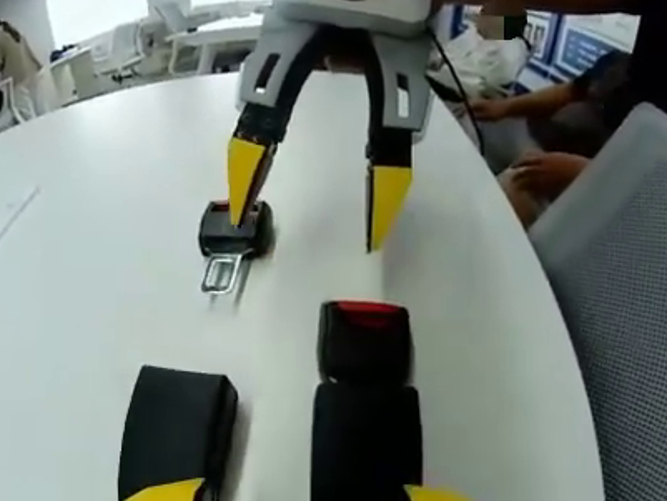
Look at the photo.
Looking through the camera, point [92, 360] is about 7.2 in away.
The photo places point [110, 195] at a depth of 12.5 in.
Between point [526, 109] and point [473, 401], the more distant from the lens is point [526, 109].
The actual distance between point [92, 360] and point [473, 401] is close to 9.6 in.
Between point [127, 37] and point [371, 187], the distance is 120.7 in.
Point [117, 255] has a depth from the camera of 9.9 in.
